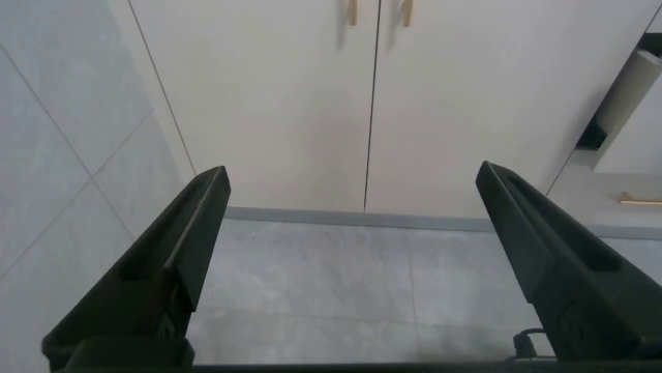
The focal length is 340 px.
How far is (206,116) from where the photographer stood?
695 millimetres

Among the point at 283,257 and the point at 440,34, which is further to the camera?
the point at 283,257

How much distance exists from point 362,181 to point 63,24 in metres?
0.596

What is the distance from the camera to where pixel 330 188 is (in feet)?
2.667

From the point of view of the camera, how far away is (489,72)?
1.886ft

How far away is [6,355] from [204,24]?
0.541 m

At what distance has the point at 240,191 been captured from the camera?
0.850 m

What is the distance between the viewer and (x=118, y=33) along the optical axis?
0.570 meters

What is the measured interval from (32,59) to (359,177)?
1.941 ft

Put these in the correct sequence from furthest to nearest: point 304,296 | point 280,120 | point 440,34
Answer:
point 304,296 → point 280,120 → point 440,34

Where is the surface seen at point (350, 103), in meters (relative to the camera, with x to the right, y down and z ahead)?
(0.038, -0.165, 0.643)

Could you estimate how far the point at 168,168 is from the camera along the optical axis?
763 mm

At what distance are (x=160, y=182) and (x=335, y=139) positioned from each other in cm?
39.6

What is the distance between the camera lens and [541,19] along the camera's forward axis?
508 mm

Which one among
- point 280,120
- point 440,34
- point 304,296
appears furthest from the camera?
point 304,296

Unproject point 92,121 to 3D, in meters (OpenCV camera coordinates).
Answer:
(-0.378, -0.107, 0.525)

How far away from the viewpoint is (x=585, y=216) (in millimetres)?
807

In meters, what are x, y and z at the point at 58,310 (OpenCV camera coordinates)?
(-0.396, 0.177, 0.479)

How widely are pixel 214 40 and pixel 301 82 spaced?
0.540 feet

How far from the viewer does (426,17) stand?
0.519 meters

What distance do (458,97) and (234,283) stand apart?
2.307ft

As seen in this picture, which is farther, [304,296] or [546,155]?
[304,296]

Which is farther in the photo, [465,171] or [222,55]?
[465,171]
